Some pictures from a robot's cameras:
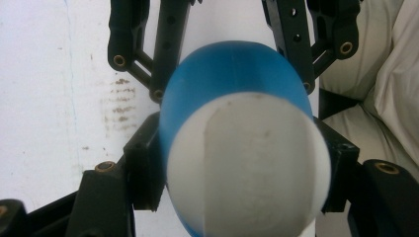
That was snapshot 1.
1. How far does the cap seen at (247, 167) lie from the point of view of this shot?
58 millimetres
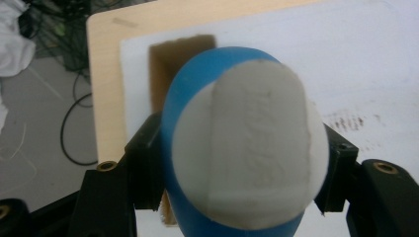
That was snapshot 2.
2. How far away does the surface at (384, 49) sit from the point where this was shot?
430 millimetres
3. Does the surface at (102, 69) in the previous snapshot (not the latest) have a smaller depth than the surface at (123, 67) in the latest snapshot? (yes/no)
yes
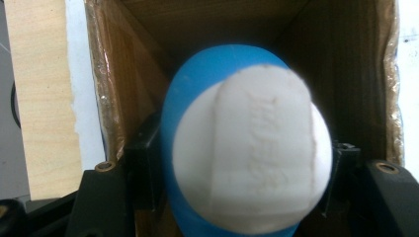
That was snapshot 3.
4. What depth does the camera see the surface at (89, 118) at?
249 millimetres
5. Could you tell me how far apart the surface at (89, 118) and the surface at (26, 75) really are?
103 millimetres
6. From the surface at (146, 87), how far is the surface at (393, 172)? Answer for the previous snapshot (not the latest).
464 millimetres
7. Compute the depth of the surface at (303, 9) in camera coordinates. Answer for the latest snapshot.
122 millimetres
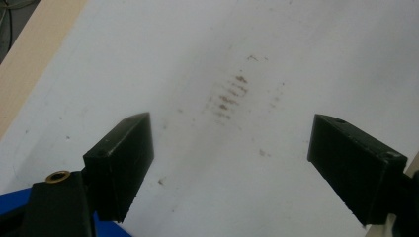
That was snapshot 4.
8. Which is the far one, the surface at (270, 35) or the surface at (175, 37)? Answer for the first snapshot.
the surface at (270, 35)
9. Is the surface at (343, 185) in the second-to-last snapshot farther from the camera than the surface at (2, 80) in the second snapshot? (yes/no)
no
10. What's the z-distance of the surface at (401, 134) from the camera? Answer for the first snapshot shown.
355 millimetres
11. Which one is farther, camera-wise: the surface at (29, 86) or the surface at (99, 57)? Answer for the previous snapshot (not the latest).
the surface at (29, 86)
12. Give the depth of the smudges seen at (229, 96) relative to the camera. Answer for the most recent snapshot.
295 millimetres
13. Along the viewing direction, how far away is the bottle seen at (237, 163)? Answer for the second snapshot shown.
61 millimetres
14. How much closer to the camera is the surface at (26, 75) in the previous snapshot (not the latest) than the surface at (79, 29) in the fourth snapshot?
61 millimetres
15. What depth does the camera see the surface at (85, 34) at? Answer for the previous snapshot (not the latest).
244 millimetres
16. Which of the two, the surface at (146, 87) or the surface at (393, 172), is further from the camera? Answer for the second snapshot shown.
the surface at (146, 87)
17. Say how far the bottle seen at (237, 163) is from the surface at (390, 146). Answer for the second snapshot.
490 millimetres
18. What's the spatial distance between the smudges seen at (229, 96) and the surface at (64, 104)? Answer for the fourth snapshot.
247 millimetres
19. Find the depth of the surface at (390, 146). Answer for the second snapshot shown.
410 millimetres
